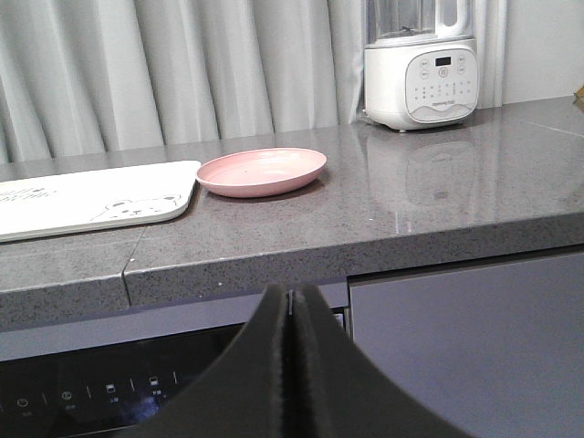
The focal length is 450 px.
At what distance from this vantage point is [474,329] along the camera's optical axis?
1.777 feet

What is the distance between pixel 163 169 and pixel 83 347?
1.224 ft

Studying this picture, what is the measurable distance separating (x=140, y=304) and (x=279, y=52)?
2.441 ft

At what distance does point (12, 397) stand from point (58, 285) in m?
0.166

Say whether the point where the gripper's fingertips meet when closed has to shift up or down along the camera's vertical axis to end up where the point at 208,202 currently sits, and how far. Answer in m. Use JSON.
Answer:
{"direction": "up", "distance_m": 0.036}

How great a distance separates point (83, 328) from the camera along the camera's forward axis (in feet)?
1.586

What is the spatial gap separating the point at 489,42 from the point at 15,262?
1038 mm

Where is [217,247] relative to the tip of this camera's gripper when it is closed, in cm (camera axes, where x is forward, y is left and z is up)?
(36.9, 8.1, -1.5)

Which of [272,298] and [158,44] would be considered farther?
[158,44]

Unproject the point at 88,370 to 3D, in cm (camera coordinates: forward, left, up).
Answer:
(50.4, 22.5, -18.2)

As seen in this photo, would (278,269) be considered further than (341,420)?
Yes

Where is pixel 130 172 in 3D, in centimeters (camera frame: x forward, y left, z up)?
(80.0, 28.6, 5.9)

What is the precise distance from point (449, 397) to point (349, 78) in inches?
29.08

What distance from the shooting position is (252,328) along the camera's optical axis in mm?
92

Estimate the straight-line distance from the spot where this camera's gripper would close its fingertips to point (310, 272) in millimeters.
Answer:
361

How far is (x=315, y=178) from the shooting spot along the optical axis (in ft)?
2.127

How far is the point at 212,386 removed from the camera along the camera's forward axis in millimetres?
72

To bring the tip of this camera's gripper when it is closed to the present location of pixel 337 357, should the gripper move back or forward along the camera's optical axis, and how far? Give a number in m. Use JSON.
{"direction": "back", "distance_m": 0.038}

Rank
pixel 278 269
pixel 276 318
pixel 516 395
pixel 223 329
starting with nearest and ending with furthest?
pixel 276 318, pixel 278 269, pixel 223 329, pixel 516 395

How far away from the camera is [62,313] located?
1.507ft

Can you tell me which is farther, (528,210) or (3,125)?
(3,125)

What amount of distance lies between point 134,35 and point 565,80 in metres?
1.018

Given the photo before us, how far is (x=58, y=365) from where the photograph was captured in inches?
19.57

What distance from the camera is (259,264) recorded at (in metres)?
0.467

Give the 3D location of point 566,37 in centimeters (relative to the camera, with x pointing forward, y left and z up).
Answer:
(108.4, -65.1, 40.3)

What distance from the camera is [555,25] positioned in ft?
3.512

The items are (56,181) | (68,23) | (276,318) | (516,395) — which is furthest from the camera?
(68,23)
